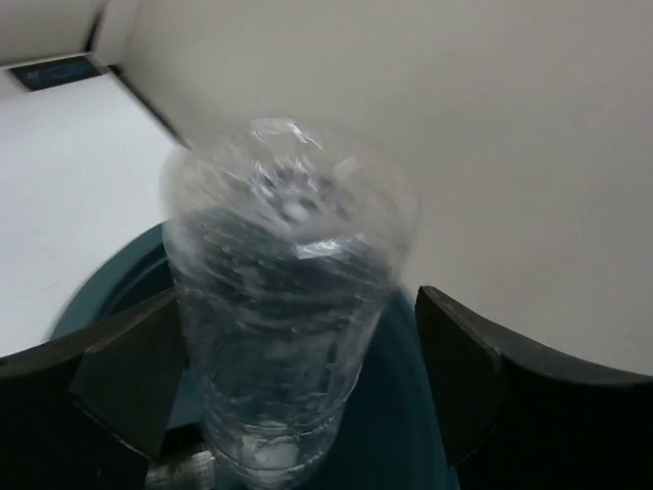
When the point at 582,68 and the point at 453,261 are compared by camera distance, the farther is the point at 453,261.
When the point at 51,157 and the point at 88,423 are compared by camera distance, the farther is the point at 51,157.
When the point at 300,38 and the point at 558,27 are compared by camera distance, the farther is the point at 300,38.
The actual distance between the point at 582,68 and the point at 558,27 is close to 4.4 cm.
The distance from the camera to the point at 90,458 is 8.5 cm.
The actual distance between the point at 90,458 and the point at 453,261 is close to 50.6 cm.
